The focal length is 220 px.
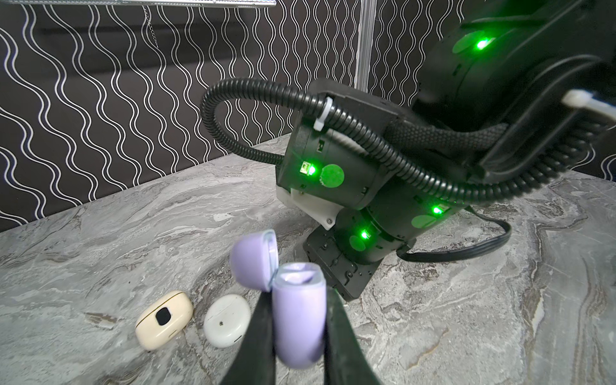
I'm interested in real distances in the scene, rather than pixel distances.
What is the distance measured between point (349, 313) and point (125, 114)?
557 mm

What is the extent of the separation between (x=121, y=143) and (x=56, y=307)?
31.8cm

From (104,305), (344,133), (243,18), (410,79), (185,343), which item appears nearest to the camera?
(344,133)

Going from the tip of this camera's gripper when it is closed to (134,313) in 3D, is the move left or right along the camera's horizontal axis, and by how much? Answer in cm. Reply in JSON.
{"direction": "left", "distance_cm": 20.2}

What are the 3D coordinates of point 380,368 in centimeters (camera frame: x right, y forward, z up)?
(7.5, 20.9, -17.1)

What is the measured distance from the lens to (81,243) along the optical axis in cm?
35.0

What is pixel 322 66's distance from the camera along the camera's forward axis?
734 mm

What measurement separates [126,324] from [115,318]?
0.062ft

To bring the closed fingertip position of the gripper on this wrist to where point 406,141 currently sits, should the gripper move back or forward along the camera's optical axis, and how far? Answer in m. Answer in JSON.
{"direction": "forward", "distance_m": 0.022}

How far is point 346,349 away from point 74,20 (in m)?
0.599

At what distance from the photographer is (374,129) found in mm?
119

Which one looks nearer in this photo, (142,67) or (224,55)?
(142,67)

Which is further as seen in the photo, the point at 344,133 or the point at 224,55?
the point at 224,55

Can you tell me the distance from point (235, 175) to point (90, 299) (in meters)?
0.299

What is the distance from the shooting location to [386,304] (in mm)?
257

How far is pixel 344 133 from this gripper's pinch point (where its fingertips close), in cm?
7.9

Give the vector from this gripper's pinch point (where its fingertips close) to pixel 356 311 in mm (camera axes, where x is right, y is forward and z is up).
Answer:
(63, 158, -93)

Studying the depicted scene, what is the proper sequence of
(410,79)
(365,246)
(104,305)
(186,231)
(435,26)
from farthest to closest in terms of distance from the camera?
(410,79) > (435,26) > (186,231) > (104,305) > (365,246)

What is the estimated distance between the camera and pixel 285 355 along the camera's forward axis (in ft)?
0.235

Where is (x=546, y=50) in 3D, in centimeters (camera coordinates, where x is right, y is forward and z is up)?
(10.1, 8.8, 5.0)

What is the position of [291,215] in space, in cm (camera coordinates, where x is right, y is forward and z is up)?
(-2.1, 38.8, -5.9)

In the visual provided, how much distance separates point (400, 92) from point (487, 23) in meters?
0.722

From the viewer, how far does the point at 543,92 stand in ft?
0.285

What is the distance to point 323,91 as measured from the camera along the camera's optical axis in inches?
4.47

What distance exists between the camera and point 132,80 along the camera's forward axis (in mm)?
449

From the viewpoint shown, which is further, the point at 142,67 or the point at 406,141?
the point at 142,67

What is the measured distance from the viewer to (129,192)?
460 mm
